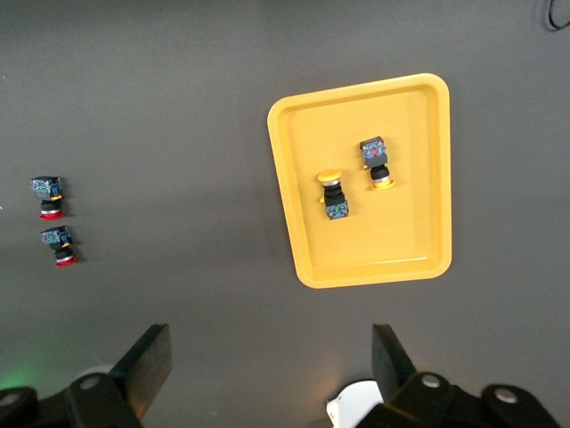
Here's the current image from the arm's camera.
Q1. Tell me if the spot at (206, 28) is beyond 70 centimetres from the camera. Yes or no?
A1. No

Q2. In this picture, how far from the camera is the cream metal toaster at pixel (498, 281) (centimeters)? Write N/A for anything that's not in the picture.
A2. N/A

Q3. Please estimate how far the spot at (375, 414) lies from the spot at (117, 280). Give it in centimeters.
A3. 73 centimetres

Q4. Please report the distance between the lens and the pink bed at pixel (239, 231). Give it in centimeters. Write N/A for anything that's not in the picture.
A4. N/A

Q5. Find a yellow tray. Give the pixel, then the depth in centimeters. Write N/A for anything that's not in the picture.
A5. (436, 178), 54 centimetres

